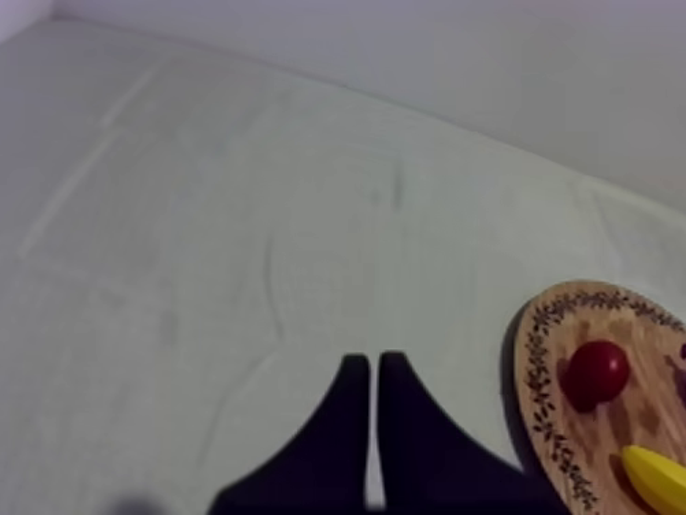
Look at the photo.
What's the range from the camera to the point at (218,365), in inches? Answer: 13.0 inches.
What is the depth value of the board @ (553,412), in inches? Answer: 13.5 inches.
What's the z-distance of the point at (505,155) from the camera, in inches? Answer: 25.9 inches.
